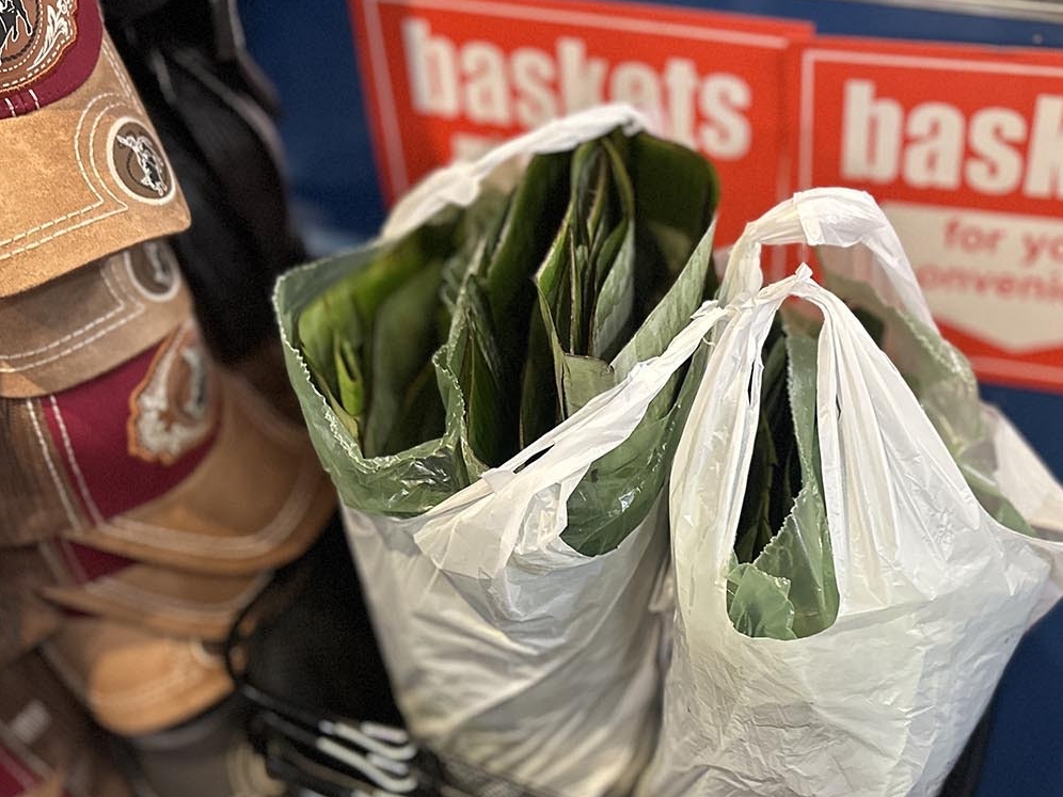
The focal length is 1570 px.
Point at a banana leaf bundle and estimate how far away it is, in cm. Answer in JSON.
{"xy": [507, 329], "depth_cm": 88.3}
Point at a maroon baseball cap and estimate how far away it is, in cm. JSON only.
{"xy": [138, 464], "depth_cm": 93.6}
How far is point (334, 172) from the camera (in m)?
1.176
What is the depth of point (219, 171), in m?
1.038
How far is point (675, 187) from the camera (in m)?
0.918
